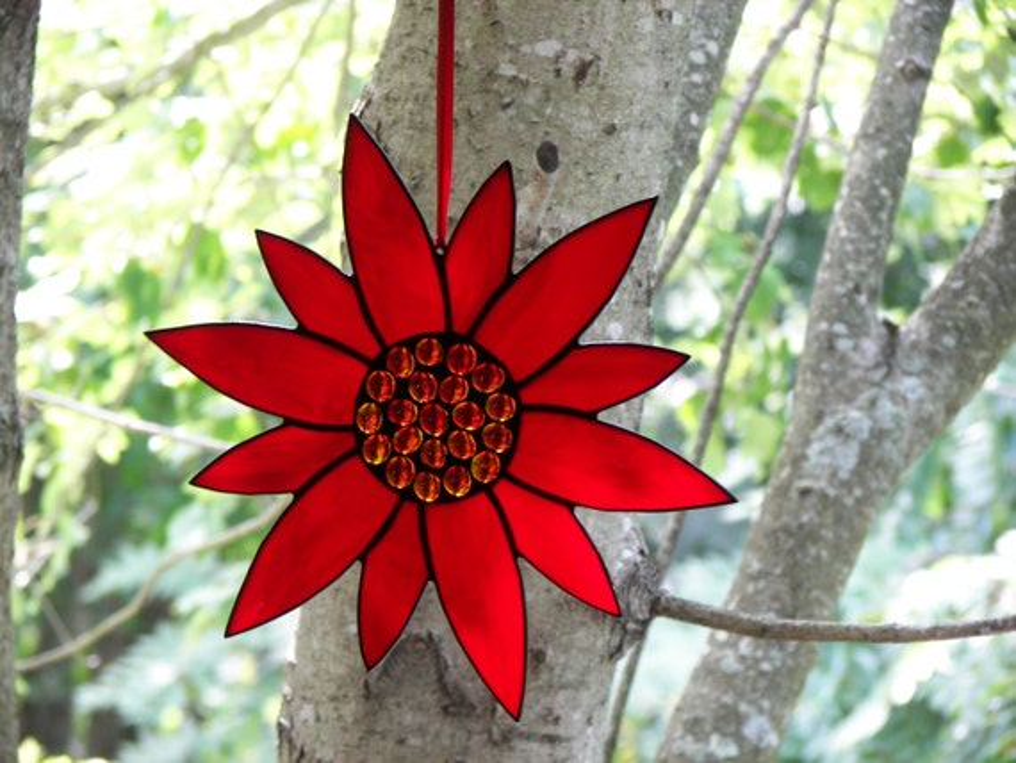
What distance is there between the red glass petal at (387, 243) and the red flower suncatcher at (439, 419), in inches? A rough figure will do. Don't use digits. four inches
Camera-to-red glass petal at (387, 243) range, in inches? A rough figure will do. Don't use digits. forty-one inches
farther from camera: the red flower suncatcher at (439, 419) or the tree branch at (145, 590)? the tree branch
The tree branch at (145, 590) is how far from pixel (458, 400), in inches? A rough figure will do. Don't use digits. twenty-seven inches
Estimate how far pixel (458, 255) lies from pixel (621, 360) in the physical scene. Use inches. A rough figure will do. Don't use digits. four inches
Tell me how far into the scene pixel (458, 400) sits, measured from the camera. Use inches. A rough figure will do. Don't use digits. forty-one inches
